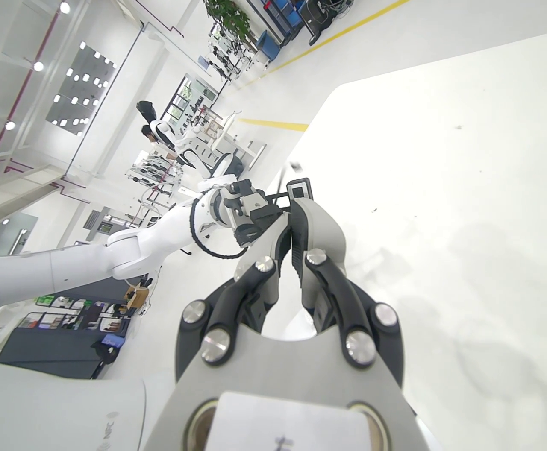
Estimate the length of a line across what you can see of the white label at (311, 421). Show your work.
Real span ≈ 3.7 cm
Opposite edges: (213, 421), (366, 421)
Span in pixels = 366 - 213 = 153 px
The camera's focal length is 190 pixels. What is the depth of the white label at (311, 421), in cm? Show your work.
Depth = focal length × real span / span in pixels = 190 × 3.7 / 153 = 4.6 cm
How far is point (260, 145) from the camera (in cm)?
309.5
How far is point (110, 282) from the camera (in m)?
3.631
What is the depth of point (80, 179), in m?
5.022
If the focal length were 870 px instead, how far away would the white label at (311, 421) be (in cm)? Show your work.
Depth = focal length × real span / span in pixels = 870 × 3.7 / 153 = 21.0 cm
